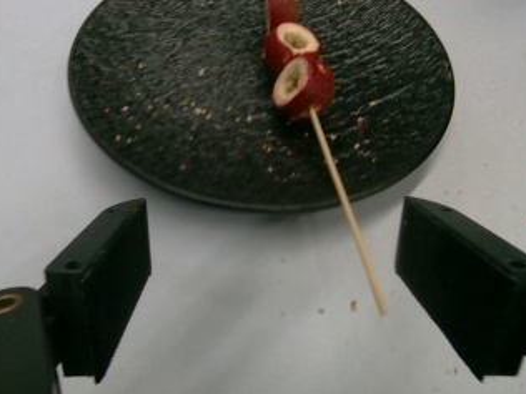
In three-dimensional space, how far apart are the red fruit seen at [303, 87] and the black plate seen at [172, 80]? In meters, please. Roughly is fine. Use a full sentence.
The black plate seen at [172, 80] lies at a distance from the red fruit seen at [303, 87] of about 0.07 meters.
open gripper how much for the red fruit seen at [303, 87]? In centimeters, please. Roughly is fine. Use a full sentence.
The physical width of the red fruit seen at [303, 87] comes out to 3 centimeters.
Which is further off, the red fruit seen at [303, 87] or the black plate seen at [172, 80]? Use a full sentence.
Of the red fruit seen at [303, 87] and the black plate seen at [172, 80], the one with the larger depth is the black plate.
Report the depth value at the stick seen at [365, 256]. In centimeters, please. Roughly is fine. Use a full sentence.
Looking through the camera, the stick seen at [365, 256] is about 16 centimeters away.
